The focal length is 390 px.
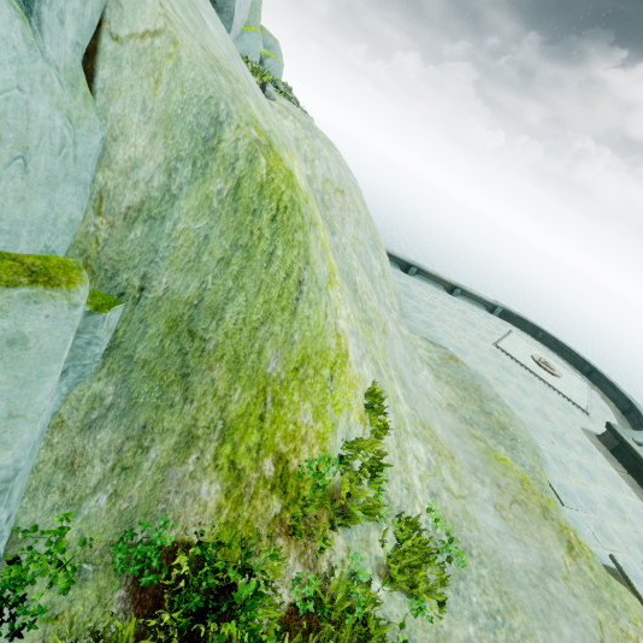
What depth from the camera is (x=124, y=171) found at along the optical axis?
3.63 meters

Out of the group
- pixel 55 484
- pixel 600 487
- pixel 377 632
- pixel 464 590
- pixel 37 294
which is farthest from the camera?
pixel 600 487

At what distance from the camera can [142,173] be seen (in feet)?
12.2

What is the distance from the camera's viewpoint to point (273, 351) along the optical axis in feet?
15.6

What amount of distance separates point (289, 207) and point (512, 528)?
8469 millimetres

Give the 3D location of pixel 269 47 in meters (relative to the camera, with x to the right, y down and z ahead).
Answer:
(-2.75, -14.67, 20.76)

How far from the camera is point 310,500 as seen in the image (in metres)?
5.01

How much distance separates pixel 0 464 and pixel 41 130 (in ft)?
7.47

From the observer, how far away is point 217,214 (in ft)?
13.5

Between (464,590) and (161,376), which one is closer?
(161,376)

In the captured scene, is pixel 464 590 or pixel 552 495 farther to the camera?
pixel 552 495

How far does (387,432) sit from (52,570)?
16.0 feet

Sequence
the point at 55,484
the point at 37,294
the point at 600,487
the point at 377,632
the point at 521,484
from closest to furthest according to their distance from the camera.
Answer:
the point at 37,294 < the point at 55,484 < the point at 377,632 < the point at 521,484 < the point at 600,487

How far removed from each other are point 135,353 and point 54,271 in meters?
1.55

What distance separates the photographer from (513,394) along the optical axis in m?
16.5

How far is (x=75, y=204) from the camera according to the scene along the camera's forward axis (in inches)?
134

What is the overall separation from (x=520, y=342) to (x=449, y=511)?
19.4m

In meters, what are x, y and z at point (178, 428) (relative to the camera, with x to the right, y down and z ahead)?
(-1.49, 1.13, 4.15)

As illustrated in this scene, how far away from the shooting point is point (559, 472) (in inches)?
487

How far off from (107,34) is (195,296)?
2357 millimetres

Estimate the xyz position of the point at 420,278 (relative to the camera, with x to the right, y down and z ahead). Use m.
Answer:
(6.67, -2.84, 25.33)

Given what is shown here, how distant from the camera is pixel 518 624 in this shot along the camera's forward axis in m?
6.39

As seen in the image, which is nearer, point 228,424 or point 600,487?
point 228,424
